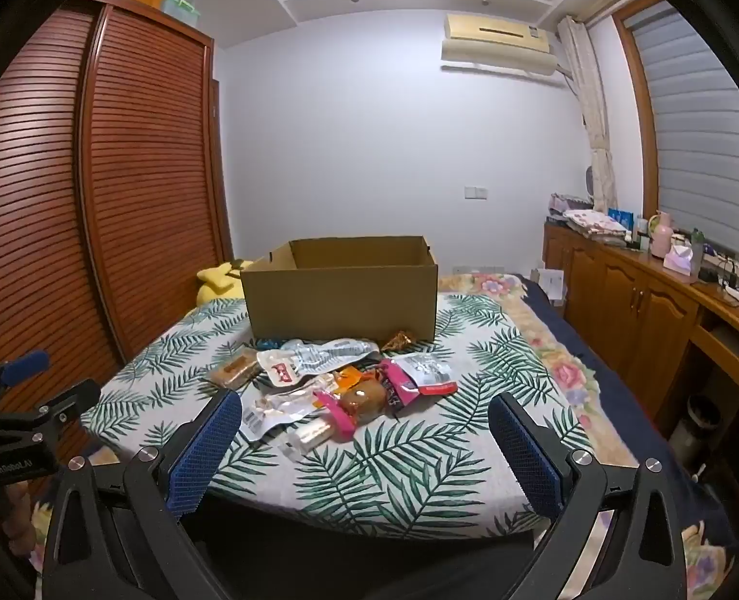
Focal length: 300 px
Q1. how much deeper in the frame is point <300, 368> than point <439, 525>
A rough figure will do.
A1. roughly 168mm

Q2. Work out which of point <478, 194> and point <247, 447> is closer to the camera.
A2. point <247, 447>

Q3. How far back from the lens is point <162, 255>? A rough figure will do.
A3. roughly 910mm

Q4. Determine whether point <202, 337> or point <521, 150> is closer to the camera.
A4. point <202, 337>

